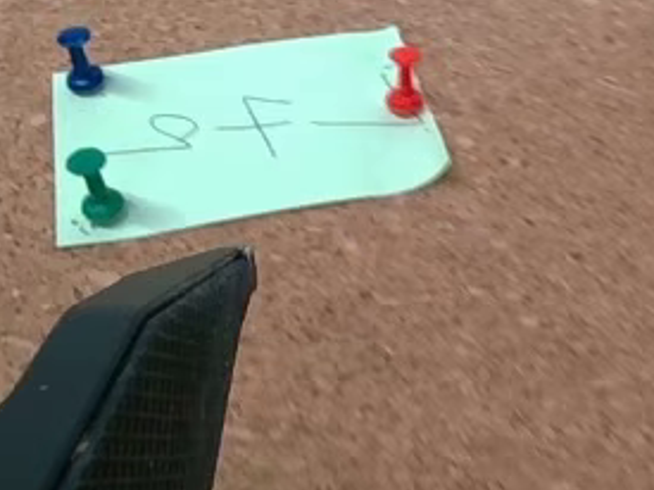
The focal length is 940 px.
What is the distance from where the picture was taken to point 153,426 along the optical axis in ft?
0.26

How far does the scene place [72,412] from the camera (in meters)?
0.07

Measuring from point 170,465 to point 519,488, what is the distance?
0.08 m

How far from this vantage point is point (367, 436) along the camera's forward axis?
0.15 meters

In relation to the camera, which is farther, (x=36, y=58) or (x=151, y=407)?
(x=36, y=58)

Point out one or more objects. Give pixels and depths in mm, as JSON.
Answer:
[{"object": "green note", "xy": [241, 136], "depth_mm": 196}]

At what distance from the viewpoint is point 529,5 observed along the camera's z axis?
0.23 meters

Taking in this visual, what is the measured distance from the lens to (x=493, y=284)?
0.17 metres

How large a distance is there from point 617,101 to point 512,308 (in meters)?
0.07

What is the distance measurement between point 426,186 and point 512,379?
4.7 centimetres

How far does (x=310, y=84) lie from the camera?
0.21 metres

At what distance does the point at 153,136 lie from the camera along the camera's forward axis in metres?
0.20

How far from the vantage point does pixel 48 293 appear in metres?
0.17

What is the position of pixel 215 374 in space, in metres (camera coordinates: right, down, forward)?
(-0.011, 0.013, 0.095)

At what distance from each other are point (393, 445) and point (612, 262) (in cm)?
5.6

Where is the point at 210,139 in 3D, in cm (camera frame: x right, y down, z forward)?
(-2.3, -2.2, 19.5)

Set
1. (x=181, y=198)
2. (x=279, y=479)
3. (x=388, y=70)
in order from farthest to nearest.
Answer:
(x=388, y=70), (x=181, y=198), (x=279, y=479)

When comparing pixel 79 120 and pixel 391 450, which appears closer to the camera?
pixel 391 450
